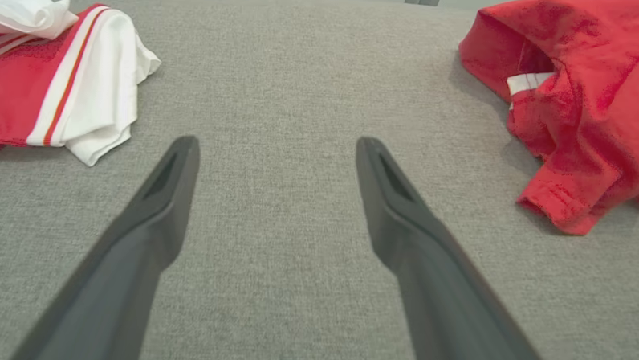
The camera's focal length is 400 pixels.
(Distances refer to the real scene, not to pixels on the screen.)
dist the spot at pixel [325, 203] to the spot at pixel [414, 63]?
About 17.4 cm.
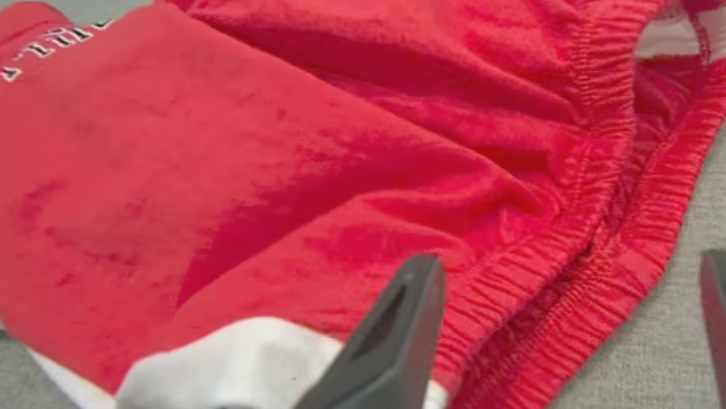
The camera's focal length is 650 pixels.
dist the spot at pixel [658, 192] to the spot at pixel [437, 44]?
About 7.9 cm.
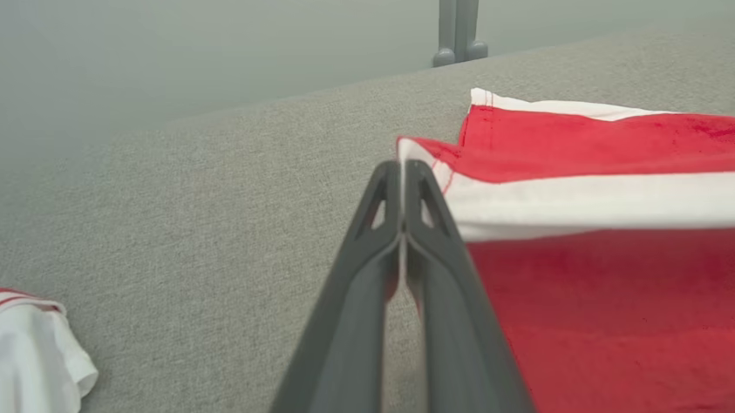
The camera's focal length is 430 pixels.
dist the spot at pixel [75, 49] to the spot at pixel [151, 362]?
About 51.8 cm.
